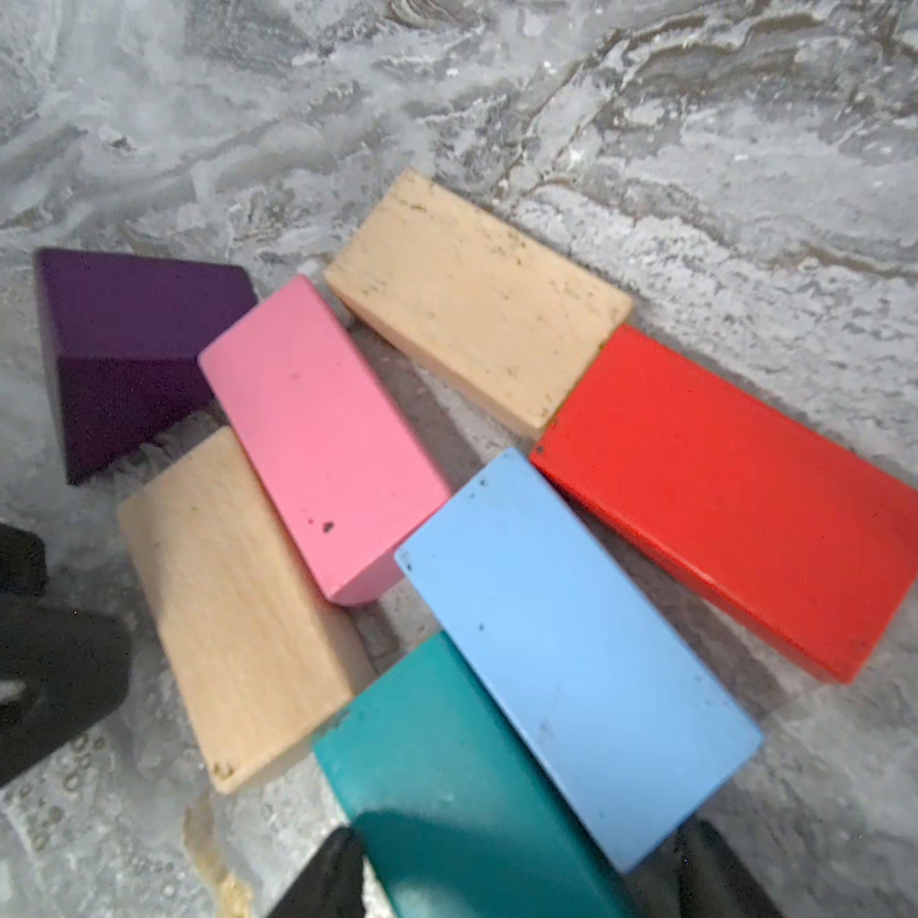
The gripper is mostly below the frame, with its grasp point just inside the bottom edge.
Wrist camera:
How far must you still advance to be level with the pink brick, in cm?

~3.8 centimeters

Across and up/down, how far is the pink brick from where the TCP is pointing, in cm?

3.2 centimeters to the left, then 4.6 centimeters up

